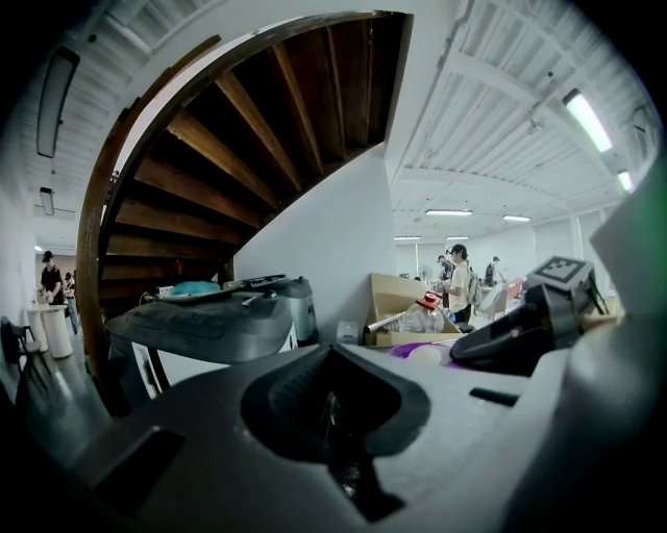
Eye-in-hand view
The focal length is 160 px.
- the spot at pixel (278, 270) observed depth: 1.55 m
- camera-to-spot at pixel (312, 263) distance: 1.51 m
- measured distance the spot at pixel (425, 196) to the spot at pixel (312, 263): 2.90 m
- the spot at pixel (192, 193) range from camera: 0.71 m
- depth diff the spot at pixel (365, 220) - the spot at pixel (388, 329): 0.71 m
- the spot at pixel (425, 196) or the spot at pixel (357, 226) in front: The spot at pixel (357, 226)
